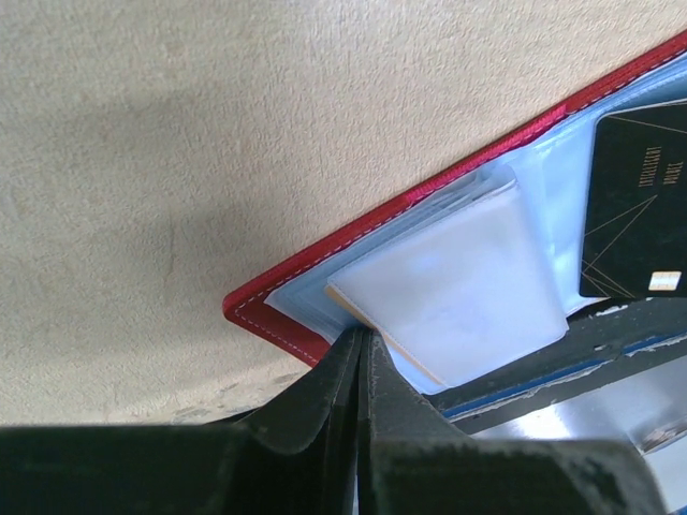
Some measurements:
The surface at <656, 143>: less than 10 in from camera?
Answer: yes
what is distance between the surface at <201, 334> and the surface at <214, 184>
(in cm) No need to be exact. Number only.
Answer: 5
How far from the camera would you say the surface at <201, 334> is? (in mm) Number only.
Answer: 135
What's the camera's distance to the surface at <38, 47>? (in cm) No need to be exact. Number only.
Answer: 7
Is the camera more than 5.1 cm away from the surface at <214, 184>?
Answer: yes
